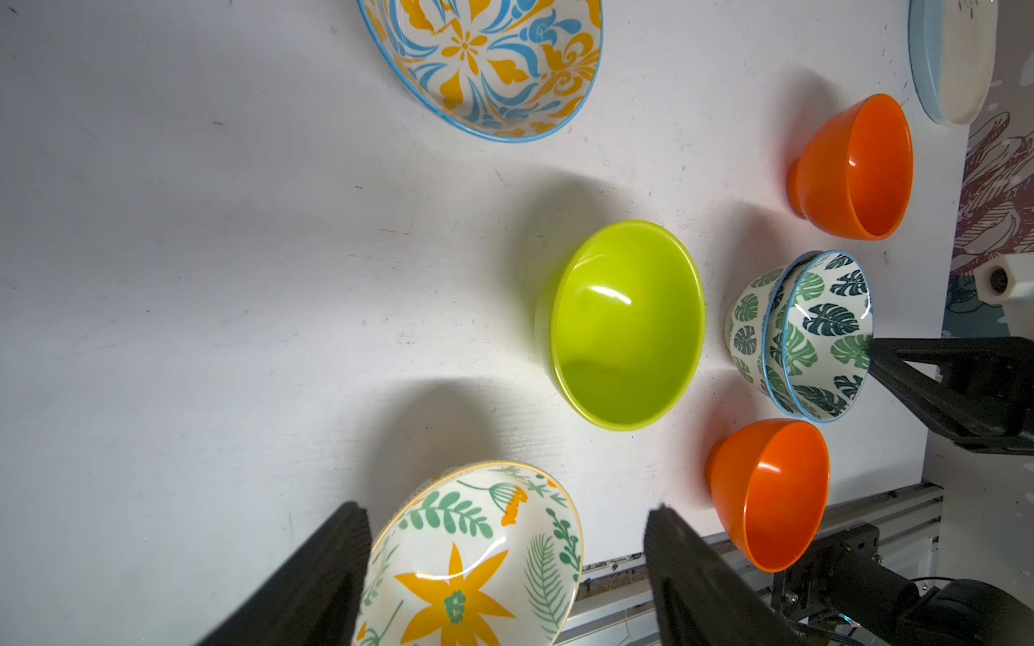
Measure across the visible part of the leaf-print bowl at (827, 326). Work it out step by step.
Physical size ≈ 12.0 cm
Opposite edges: (826, 252), (826, 421)
Size in pixels = 421 - 252 = 169 px
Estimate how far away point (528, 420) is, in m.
0.248
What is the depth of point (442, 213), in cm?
21.3
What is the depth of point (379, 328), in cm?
20.3
